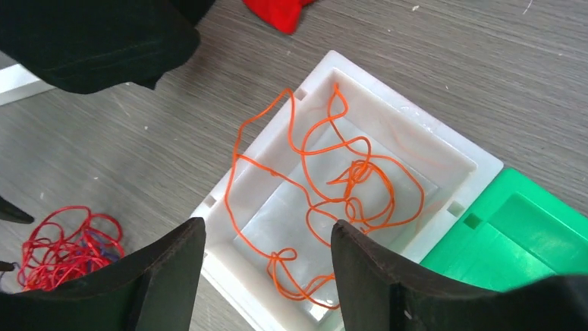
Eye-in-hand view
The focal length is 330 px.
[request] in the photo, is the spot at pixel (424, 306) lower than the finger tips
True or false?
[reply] true
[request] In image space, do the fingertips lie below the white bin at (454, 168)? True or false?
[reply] true
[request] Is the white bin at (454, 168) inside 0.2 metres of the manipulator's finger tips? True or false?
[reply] true
